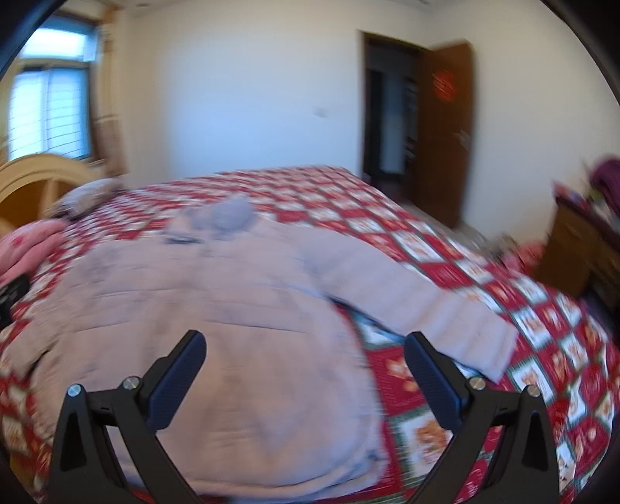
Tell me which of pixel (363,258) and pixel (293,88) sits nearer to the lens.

pixel (363,258)

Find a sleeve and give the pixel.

(419,306)

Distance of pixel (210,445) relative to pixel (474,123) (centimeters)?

252.7

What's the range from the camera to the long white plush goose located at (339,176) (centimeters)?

No long white plush goose visible.

